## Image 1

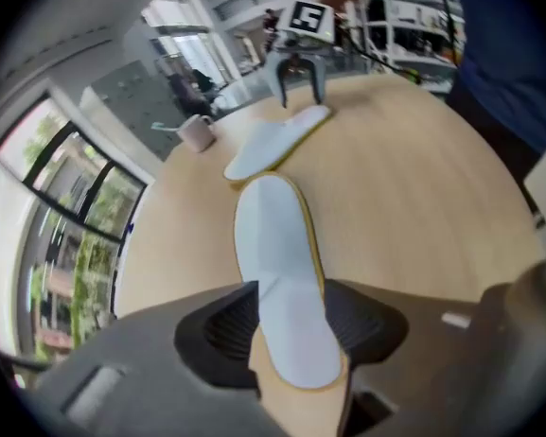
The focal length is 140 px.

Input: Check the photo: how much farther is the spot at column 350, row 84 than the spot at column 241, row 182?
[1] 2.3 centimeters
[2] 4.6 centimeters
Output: 2
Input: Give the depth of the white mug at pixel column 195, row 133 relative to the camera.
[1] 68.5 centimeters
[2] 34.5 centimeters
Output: 2
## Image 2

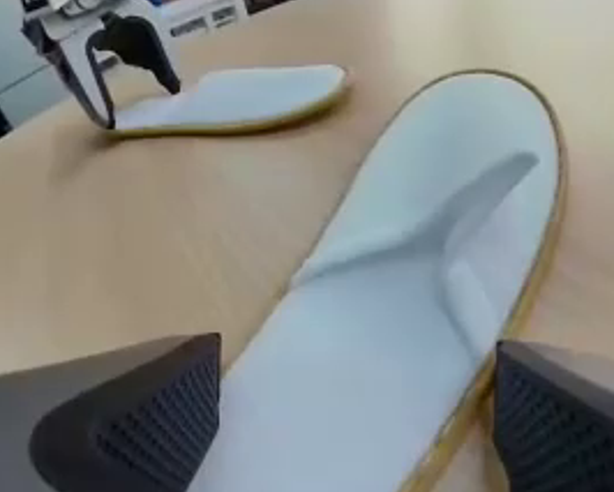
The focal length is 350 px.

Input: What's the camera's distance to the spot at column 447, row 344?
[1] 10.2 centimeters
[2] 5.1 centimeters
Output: 1
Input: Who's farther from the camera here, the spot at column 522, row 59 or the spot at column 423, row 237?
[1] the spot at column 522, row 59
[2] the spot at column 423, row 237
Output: 1
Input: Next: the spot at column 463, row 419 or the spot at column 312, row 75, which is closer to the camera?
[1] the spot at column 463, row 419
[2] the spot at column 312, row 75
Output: 1
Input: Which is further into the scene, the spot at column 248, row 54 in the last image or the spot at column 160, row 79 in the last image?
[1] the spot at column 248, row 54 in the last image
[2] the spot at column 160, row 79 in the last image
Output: 1
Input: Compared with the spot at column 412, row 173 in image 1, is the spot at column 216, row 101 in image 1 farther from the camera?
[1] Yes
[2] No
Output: 1
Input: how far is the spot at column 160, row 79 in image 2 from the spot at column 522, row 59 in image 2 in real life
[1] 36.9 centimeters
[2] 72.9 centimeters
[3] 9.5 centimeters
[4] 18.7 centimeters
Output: 1
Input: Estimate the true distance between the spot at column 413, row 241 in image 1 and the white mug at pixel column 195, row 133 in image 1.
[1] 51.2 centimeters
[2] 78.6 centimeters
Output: 1
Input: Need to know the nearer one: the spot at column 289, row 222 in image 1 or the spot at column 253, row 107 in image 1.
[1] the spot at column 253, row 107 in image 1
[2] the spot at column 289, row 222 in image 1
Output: 2
